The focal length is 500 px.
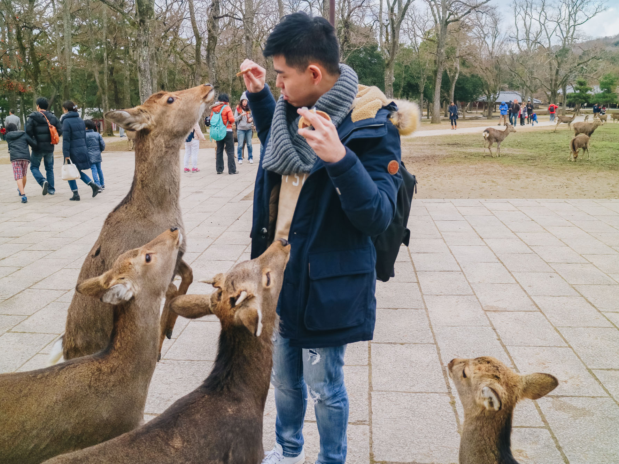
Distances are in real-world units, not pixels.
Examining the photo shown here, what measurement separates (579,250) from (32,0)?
35.5m

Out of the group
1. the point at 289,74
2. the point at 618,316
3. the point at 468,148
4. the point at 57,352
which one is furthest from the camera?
the point at 468,148

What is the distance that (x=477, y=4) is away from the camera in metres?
36.8

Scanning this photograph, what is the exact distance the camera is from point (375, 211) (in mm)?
2062

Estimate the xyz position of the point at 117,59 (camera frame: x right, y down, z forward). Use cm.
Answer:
(-1775, -1597, 4596)

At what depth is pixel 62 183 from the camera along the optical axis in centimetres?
1483

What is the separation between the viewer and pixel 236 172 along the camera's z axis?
15.9 meters

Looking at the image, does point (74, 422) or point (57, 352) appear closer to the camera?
point (74, 422)

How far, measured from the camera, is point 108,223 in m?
3.57

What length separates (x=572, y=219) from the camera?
953cm

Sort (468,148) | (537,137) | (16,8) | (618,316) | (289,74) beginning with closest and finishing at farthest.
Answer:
1. (289,74)
2. (618,316)
3. (468,148)
4. (537,137)
5. (16,8)

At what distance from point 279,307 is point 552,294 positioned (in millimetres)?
4457

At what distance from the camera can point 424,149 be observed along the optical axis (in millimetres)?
23167

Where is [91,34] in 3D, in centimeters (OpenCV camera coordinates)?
(-1694, -1533, 3861)

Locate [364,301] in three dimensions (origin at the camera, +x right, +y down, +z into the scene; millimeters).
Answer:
(256, 329, 2374)

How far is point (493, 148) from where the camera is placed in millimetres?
22691

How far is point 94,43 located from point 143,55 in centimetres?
2794

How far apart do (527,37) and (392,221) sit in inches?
3057

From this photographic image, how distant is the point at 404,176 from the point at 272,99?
90cm

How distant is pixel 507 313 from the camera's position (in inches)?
212

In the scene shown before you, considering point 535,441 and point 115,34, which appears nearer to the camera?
point 535,441

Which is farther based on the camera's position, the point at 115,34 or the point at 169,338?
the point at 115,34

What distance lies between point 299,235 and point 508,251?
5.94 m
